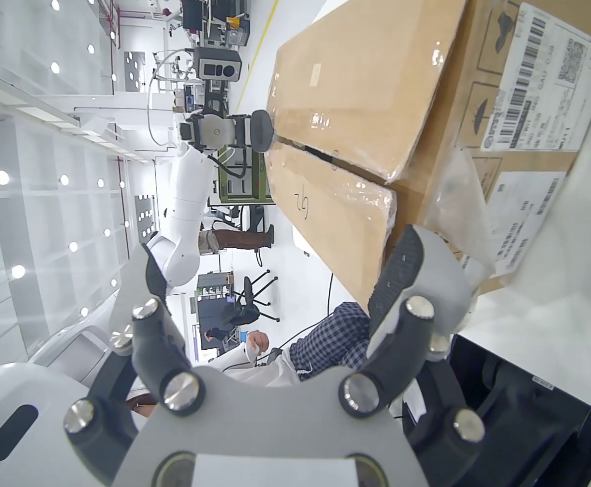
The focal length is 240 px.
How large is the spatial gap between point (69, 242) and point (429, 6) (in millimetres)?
6376

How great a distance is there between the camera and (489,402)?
537 millimetres

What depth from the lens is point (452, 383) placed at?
0.075 metres

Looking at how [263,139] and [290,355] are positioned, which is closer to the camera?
[263,139]

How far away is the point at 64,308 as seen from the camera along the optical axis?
4.192 metres

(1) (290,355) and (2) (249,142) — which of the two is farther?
(1) (290,355)

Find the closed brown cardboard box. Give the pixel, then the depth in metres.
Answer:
(359,76), 0.156 metres

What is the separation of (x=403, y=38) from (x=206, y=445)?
0.186 metres

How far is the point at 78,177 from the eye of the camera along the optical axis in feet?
14.978

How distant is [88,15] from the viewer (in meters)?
3.892

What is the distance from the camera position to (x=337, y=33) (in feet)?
0.580

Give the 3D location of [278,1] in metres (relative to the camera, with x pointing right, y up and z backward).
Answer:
(-0.181, 2.762, -2.351)

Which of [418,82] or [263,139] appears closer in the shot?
[418,82]

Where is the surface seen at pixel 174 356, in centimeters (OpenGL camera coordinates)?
(-3.6, -3.4, -6.8)

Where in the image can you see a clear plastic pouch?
[458, 190]

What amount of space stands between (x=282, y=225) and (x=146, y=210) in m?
5.169

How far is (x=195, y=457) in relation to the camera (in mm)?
47

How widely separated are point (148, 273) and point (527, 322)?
1.082 ft

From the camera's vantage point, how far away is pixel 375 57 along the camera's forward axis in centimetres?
13.8
